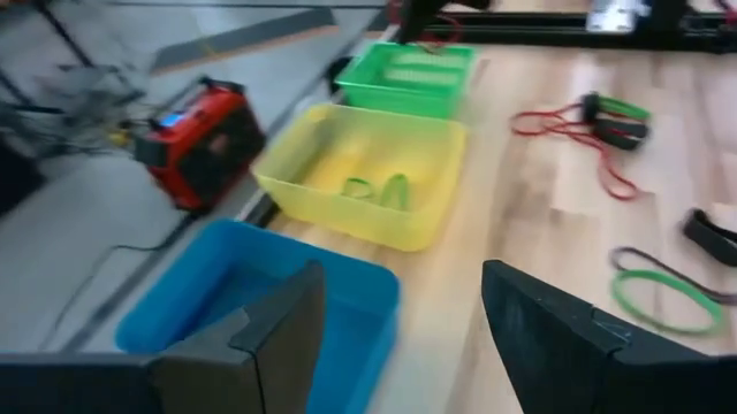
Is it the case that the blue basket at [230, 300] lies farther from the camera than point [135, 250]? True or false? False.
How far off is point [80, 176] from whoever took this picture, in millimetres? 2031 mm.
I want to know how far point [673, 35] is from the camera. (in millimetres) 485 mm.
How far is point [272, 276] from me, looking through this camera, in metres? 0.355 m.
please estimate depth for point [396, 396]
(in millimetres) 271 mm.
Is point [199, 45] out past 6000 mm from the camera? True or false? False.
